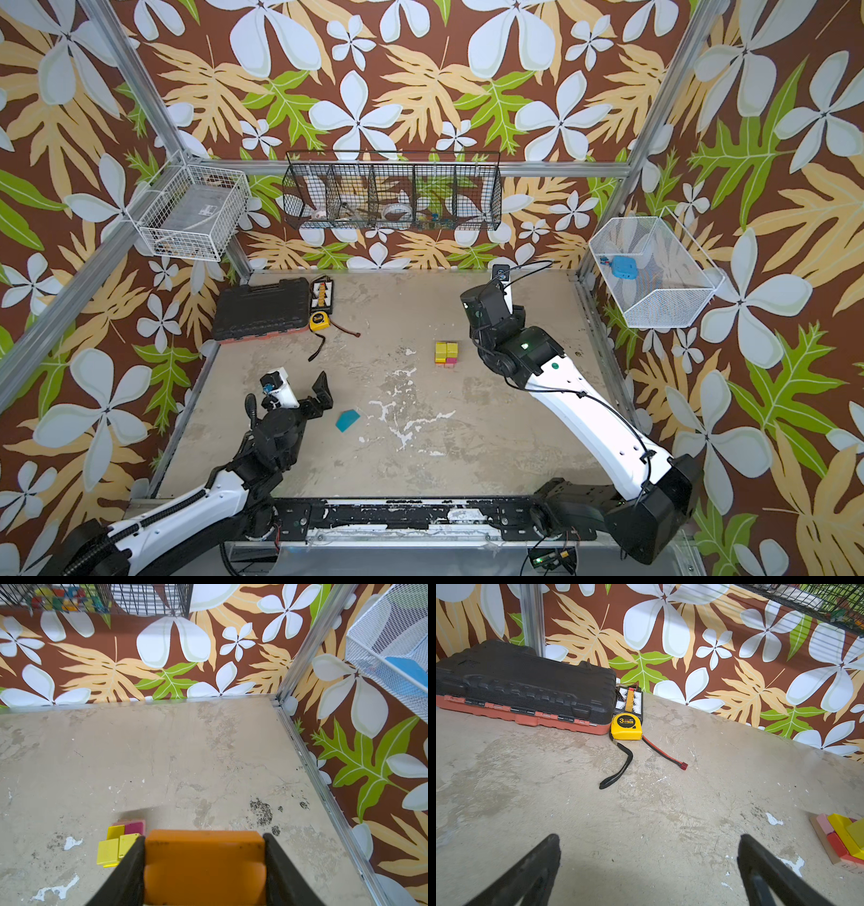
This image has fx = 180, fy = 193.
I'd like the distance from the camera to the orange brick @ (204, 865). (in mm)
74 millimeters
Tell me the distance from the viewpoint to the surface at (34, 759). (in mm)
385 millimeters
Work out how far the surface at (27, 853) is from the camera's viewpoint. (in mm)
300 millimeters
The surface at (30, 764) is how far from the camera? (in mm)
378 millimeters
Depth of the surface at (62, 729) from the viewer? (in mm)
436 millimeters
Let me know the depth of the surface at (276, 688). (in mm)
655 millimeters
